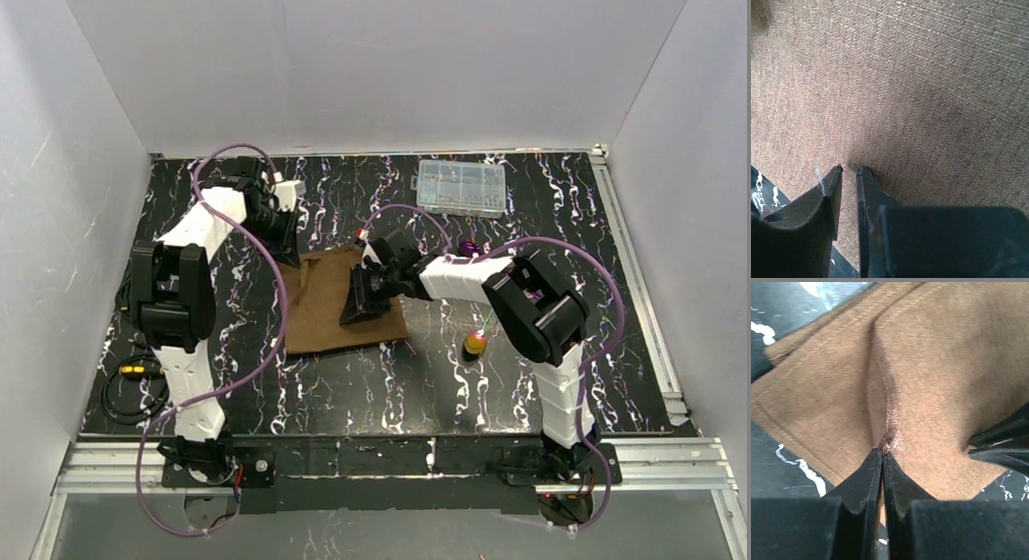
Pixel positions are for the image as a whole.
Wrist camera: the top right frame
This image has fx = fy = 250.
How big is the gap between the gripper tips and the napkin at pixel 939,87, in millimeters? Just the number.
75

